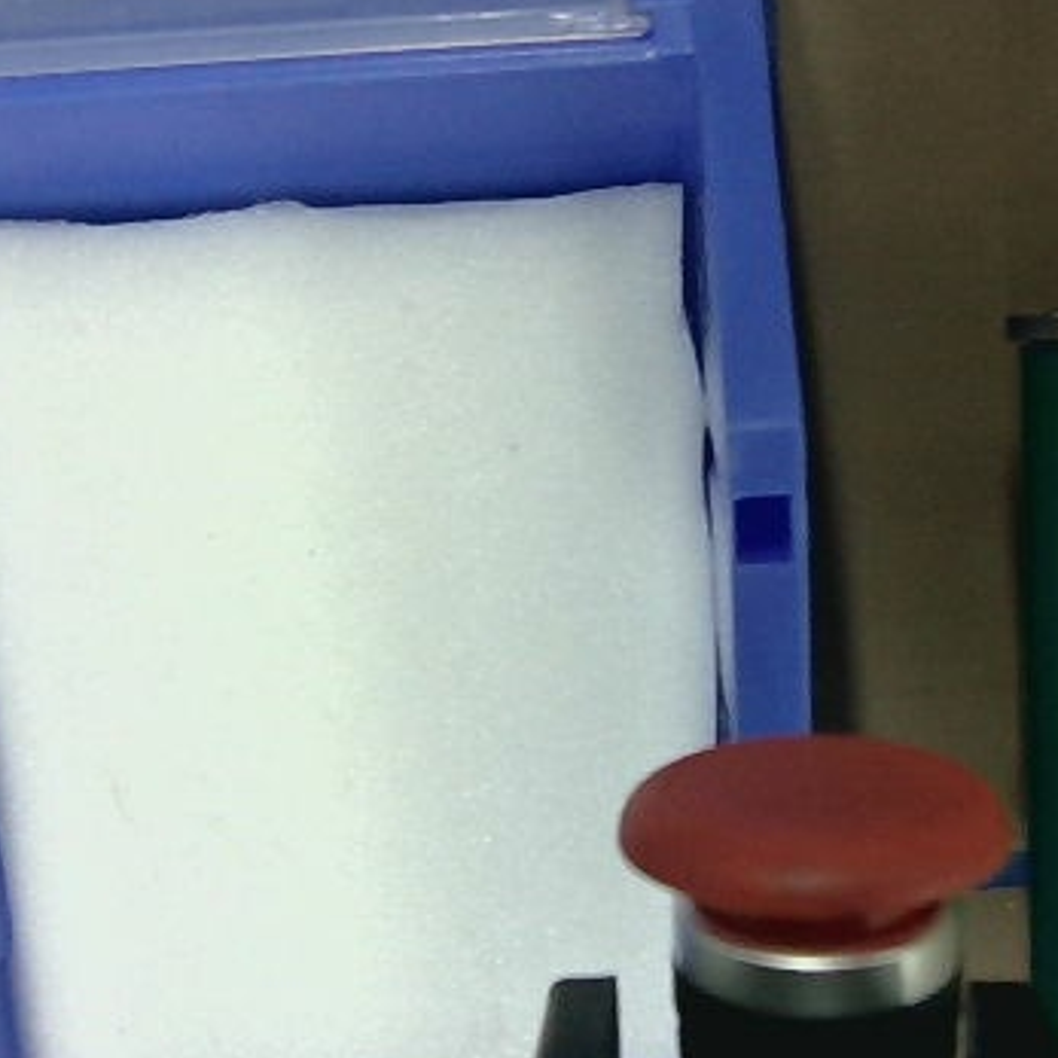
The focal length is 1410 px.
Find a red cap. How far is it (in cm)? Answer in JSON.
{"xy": [800, 839], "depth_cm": 14.0}
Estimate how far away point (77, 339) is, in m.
0.307
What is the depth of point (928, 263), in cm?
33.7
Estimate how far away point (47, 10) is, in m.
0.269
